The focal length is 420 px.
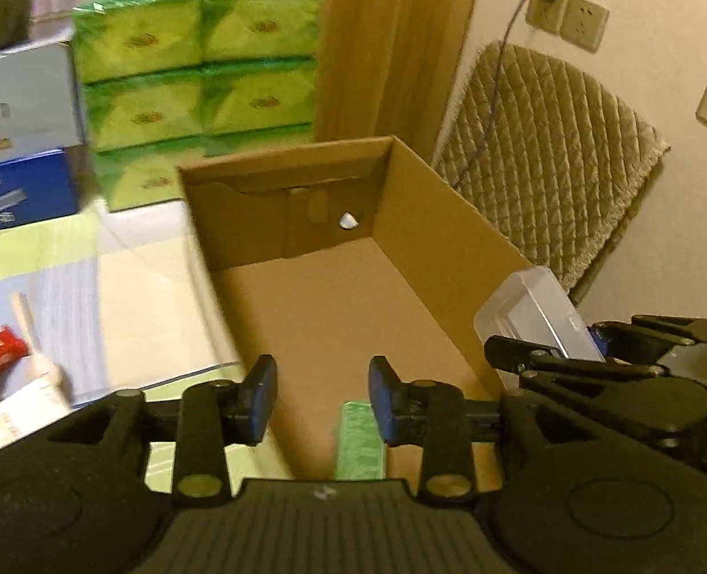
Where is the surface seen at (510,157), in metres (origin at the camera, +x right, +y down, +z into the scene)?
(0.304, -0.244, 0.750)

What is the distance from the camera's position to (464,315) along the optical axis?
0.38 m

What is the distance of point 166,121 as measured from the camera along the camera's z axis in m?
0.40

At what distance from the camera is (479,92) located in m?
0.75

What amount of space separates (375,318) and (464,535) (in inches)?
14.19

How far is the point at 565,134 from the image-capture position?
0.64 metres

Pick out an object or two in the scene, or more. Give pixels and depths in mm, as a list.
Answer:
- open cardboard box (443, 229): 375 mm
- white carton (16, 414): 203 mm
- wooden spoon (36, 348): 308 mm
- table (147, 275): 396 mm
- green medicine box (360, 439): 252 mm

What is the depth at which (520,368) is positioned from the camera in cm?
20.9

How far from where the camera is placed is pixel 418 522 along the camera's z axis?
0.06m

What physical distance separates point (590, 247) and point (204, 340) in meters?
0.61

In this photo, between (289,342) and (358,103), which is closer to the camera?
(289,342)

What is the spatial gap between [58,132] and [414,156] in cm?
38.1

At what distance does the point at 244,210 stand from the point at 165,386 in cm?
17.2

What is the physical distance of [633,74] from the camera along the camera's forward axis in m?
0.53

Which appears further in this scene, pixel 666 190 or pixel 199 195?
pixel 666 190

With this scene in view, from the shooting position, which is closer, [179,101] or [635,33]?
[179,101]

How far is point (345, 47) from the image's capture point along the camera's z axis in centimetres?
68.3

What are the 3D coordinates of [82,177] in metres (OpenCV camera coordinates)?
(-0.366, -0.145, 0.477)
